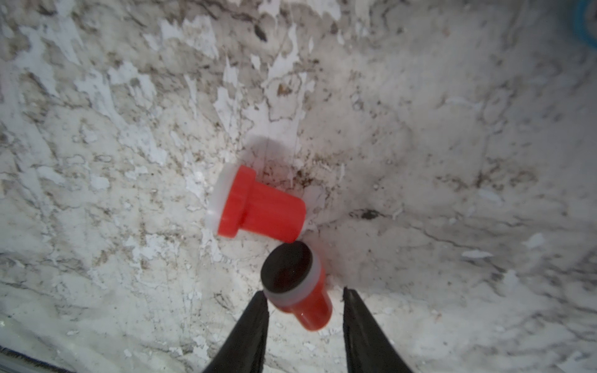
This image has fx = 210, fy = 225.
[request] Calculate the end-effector-frame translation, excluding approach, that aligns the gripper with the uncapped red stamp seen at (295, 287). Report lengths in cm. Format: JSON Positive means right and up.
[reply] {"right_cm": -0.2, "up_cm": 1.9}
